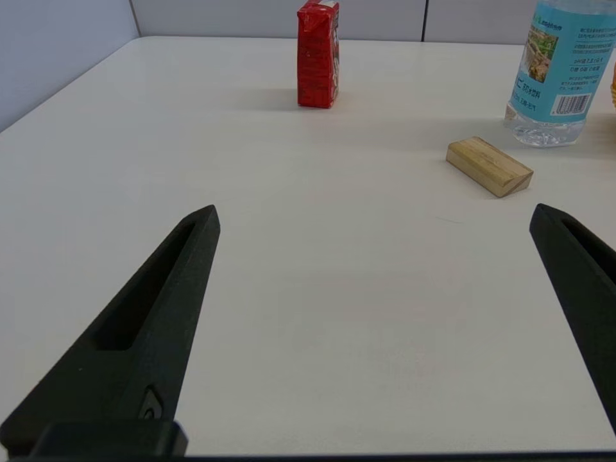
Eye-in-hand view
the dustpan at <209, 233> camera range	Not visible.
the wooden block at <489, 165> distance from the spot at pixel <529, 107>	3.4 inches.
